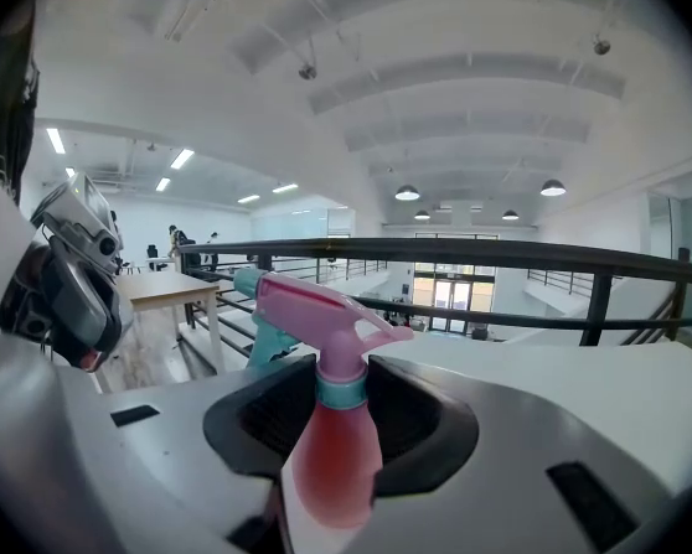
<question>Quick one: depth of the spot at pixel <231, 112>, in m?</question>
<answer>1.937 m.</answer>
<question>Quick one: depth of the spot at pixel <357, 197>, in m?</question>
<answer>5.413 m.</answer>
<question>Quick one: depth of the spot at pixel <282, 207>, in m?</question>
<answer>6.412 m.</answer>
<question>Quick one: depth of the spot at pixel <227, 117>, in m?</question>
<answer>1.944 m.</answer>
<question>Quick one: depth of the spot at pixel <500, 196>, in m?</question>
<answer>5.175 m.</answer>
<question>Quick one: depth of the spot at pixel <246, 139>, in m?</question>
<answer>2.364 m.</answer>
